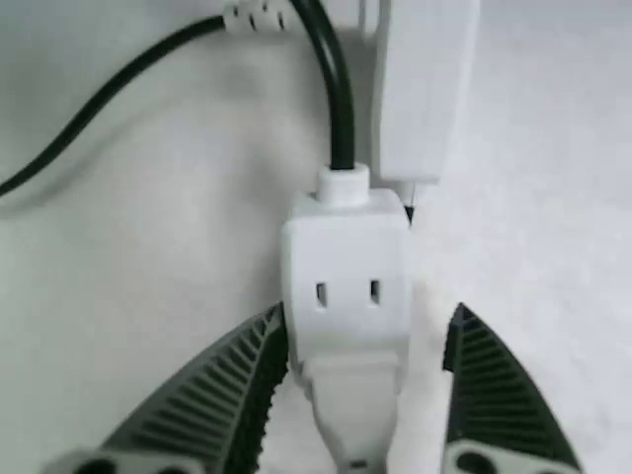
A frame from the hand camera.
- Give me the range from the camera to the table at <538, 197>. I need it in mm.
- 137 mm
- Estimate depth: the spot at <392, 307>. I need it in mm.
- 102 mm
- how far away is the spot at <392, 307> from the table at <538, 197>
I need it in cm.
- 6.8 cm
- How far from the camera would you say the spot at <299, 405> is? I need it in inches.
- 6.1 in
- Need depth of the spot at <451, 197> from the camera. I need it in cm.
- 14.0 cm
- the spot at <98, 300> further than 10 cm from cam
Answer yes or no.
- Yes
